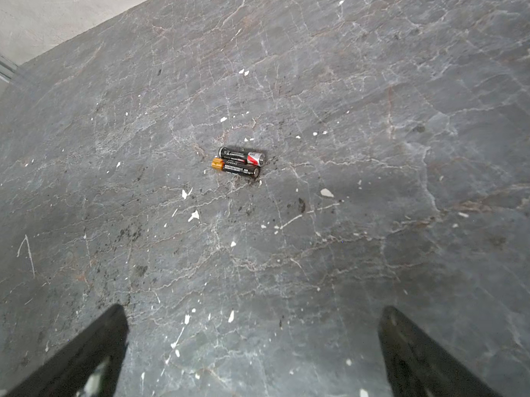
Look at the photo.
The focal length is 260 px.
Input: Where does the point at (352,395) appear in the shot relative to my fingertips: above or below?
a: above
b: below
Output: b
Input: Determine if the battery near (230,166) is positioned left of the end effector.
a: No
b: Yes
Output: b
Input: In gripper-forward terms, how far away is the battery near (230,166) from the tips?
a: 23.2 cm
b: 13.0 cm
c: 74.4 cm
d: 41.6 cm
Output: b
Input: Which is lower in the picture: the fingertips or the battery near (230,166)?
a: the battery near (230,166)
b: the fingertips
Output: b
